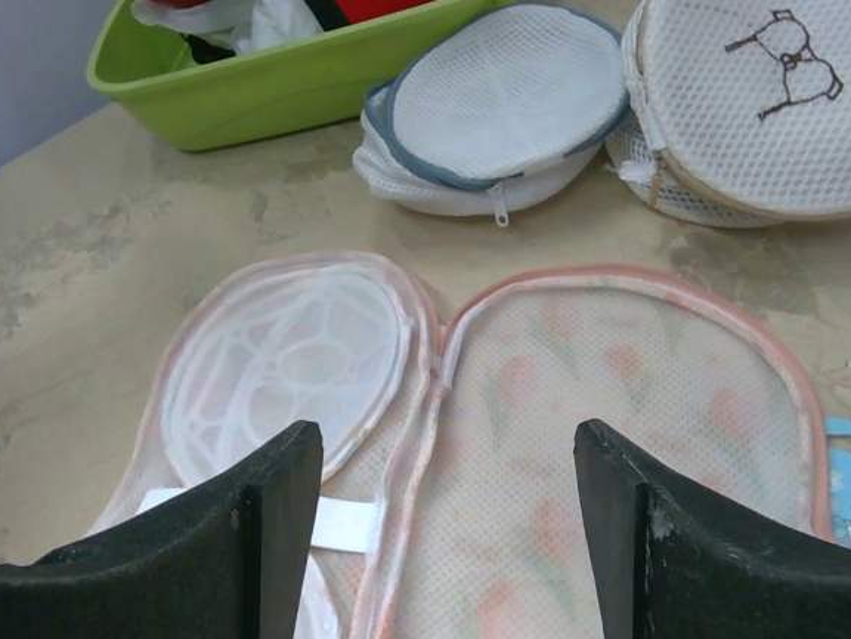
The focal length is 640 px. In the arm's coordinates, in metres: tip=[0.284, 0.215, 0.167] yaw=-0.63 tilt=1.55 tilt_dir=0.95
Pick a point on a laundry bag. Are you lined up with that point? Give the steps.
Laundry bag: at (491, 122)
Going straight down, the gripper lands at: (538, 617)
Error right in the image: about -0.001 m
Error up in the image: about 0.290 m
Image right, in the arm's axes = (cos(yaw), sin(yaw)) = (cos(-0.63), sin(-0.63)) = (0.808, -0.589)
Image up, in the arm's axes = (-sin(yaw), cos(yaw)) = (0.589, 0.808)
Move = error right * image right + error up * image up = -0.001 * (0.808, -0.589) + 0.290 * (0.589, 0.808) = (0.170, 0.235) m
Target = tip + move = (0.284, 0.215) + (0.170, 0.235) = (0.454, 0.450) m
Length of the move = sqrt(0.170^2 + 0.235^2) = 0.290 m
Lined up (within 0.02 m)? 0.290 >= 0.02, so no
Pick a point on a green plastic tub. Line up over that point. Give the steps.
Green plastic tub: at (282, 89)
Going straight down, the gripper lands at: (538, 617)
Error right in the image: about -0.150 m
Error up in the image: about 0.366 m
Image right, in the arm's axes = (cos(yaw), sin(yaw)) = (cos(-0.63), sin(-0.63)) = (0.808, -0.589)
Image up, in the arm's axes = (-sin(yaw), cos(yaw)) = (0.589, 0.808)
Move = error right * image right + error up * image up = -0.150 * (0.808, -0.589) + 0.366 * (0.589, 0.808) = (0.094, 0.384) m
Target = tip + move = (0.284, 0.215) + (0.094, 0.384) = (0.378, 0.599) m
Length of the move = sqrt(0.094^2 + 0.384^2) = 0.395 m
Already lined up (within 0.02 m)? 0.395 >= 0.02, so no
